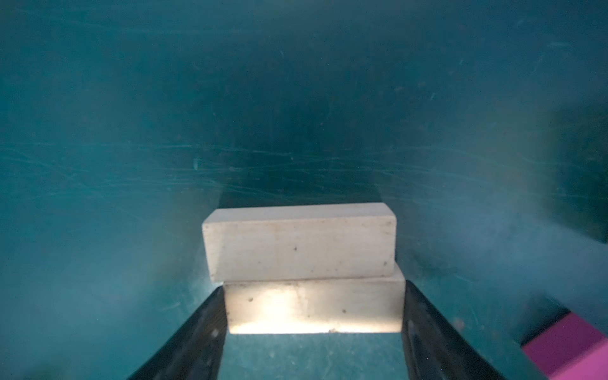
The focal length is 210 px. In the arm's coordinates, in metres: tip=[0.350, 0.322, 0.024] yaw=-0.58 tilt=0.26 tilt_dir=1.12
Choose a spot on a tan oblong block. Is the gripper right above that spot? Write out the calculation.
Tan oblong block: pixel (324, 240)
Where the gripper would land: (304, 297)
Error right in the picture ≈ 0.008 m
Error up in the picture ≈ 0.029 m
Picture right, in the arm's axes = (cos(yaw), sin(yaw)) = (cos(-0.58), sin(-0.58)) = (0.836, -0.548)
Picture up, in the arm's axes = (-sin(yaw), cos(yaw)) = (0.548, 0.836)
Move = error right × picture right + error up × picture up = 0.008 × (0.836, -0.548) + 0.029 × (0.548, 0.836) = (0.023, 0.020) m
New position = tip + move = (0.350, 0.322) + (0.023, 0.020) = (0.373, 0.342) m
Distance to move = √(0.023² + 0.020²) = 0.030 m
Lined up (within 0.02 m)? 0.030 ≥ 0.02, so no
